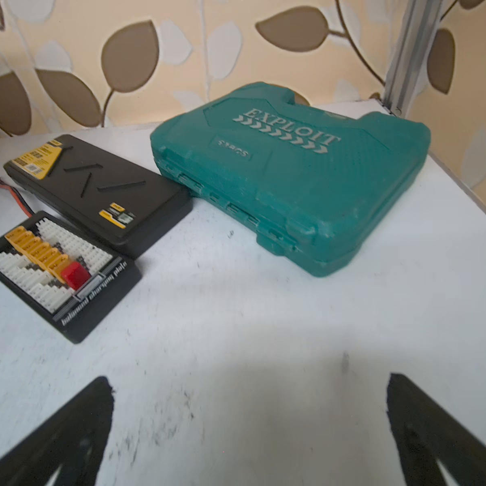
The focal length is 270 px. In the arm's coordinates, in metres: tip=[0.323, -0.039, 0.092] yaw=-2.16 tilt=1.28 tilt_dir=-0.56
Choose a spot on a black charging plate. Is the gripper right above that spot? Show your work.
Black charging plate: pixel (56, 272)
Where the gripper would land: (256, 449)
Gap right in the image ≈ -0.153 m
Gap up in the image ≈ 0.100 m
Image right, in the arm's axes = (cos(yaw), sin(yaw)) = (cos(-2.16), sin(-2.16)) = (-0.556, -0.831)
Image up, in the arm's axes = (-sin(yaw), cos(yaw)) = (0.831, -0.556)
Move = gap right × image right + gap up × image up = -0.153 × (-0.556, -0.831) + 0.100 × (0.831, -0.556) = (0.168, 0.072) m
New position = tip + move = (0.323, -0.039) + (0.168, 0.072) = (0.491, 0.033) m
Length of the move = √(0.168² + 0.072²) = 0.183 m
Lined up (within 0.02 m)? 0.183 ≥ 0.02, so no
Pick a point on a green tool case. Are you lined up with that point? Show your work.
Green tool case: pixel (290, 167)
Where the gripper would land: (256, 449)
Gap right in the image ≈ 0.035 m
Gap up in the image ≈ 0.171 m
Image right, in the arm's axes = (cos(yaw), sin(yaw)) = (cos(-2.16), sin(-2.16)) = (-0.556, -0.831)
Image up, in the arm's axes = (-sin(yaw), cos(yaw)) = (0.831, -0.556)
Move = gap right × image right + gap up × image up = 0.035 × (-0.556, -0.831) + 0.171 × (0.831, -0.556) = (0.123, -0.124) m
New position = tip + move = (0.323, -0.039) + (0.123, -0.124) = (0.446, -0.163) m
Length of the move = √(0.123² + (-0.124)²) = 0.175 m
Lined up (within 0.02 m)? 0.175 ≥ 0.02, so no
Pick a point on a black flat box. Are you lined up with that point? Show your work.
Black flat box: pixel (101, 190)
Where the gripper would land: (256, 449)
Gap right in the image ≈ -0.154 m
Gap up in the image ≈ 0.198 m
Image right, in the arm's axes = (cos(yaw), sin(yaw)) = (cos(-2.16), sin(-2.16)) = (-0.556, -0.831)
Image up, in the arm's axes = (-sin(yaw), cos(yaw)) = (0.831, -0.556)
Move = gap right × image right + gap up × image up = -0.154 × (-0.556, -0.831) + 0.198 × (0.831, -0.556) = (0.250, 0.018) m
New position = tip + move = (0.323, -0.039) + (0.250, 0.018) = (0.573, -0.021) m
Length of the move = √(0.250² + 0.018²) = 0.251 m
Lined up (within 0.02 m)? 0.251 ≥ 0.02, so no
